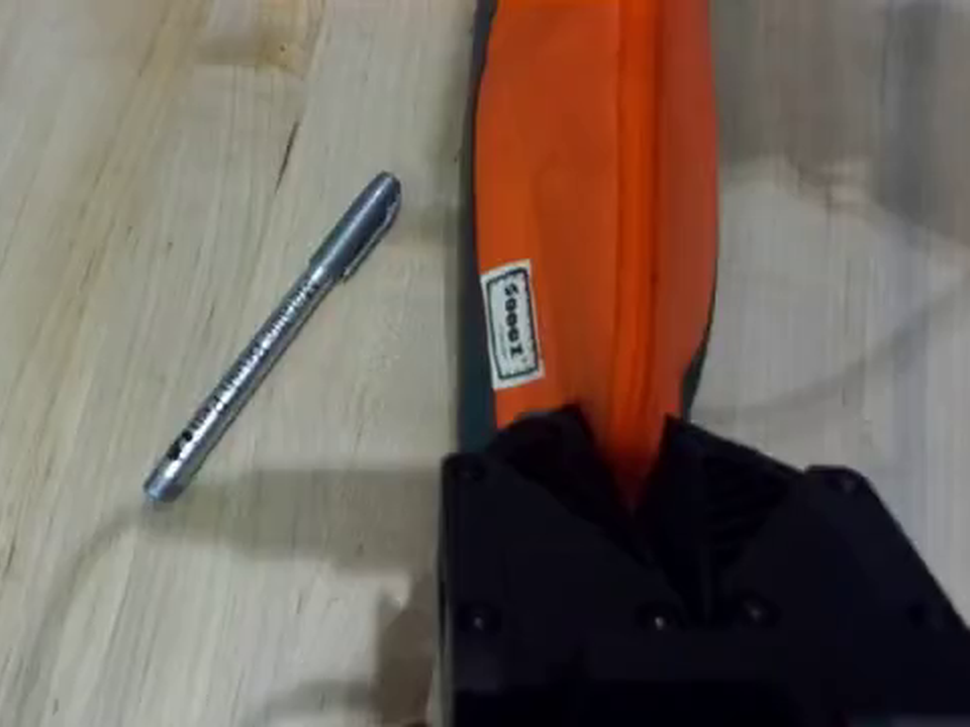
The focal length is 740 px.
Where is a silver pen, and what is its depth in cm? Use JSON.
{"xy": [362, 225], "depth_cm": 27.0}
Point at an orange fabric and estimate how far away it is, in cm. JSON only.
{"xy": [597, 108], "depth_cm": 18.8}
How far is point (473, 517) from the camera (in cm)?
13.8
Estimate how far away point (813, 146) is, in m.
0.29
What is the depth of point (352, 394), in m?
0.26
